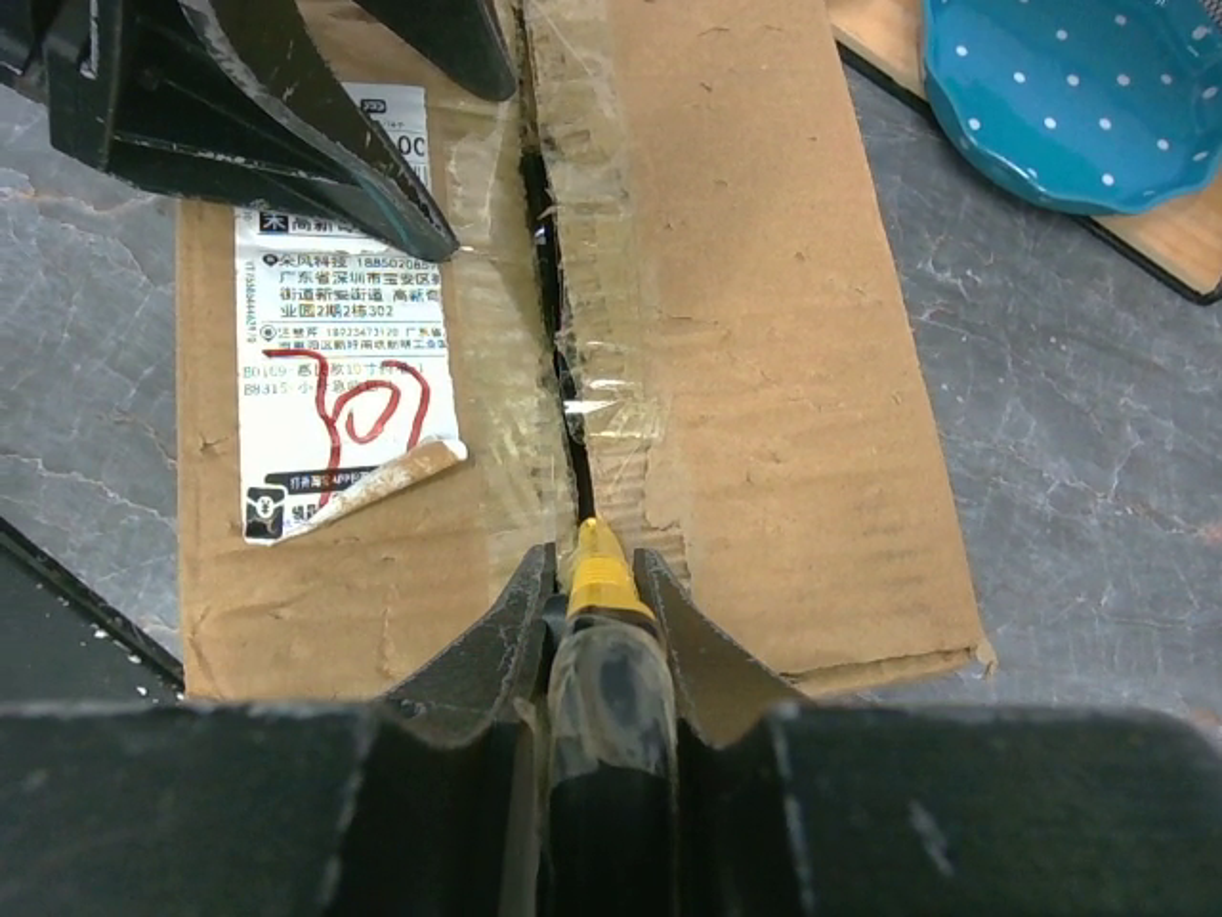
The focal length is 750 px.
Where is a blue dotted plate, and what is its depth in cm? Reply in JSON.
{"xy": [1083, 104], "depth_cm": 44.0}
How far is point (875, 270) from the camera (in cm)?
20.4
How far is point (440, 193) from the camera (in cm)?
20.0
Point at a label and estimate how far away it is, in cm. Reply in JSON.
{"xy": [346, 386], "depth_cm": 18.2}
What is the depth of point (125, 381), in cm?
35.6
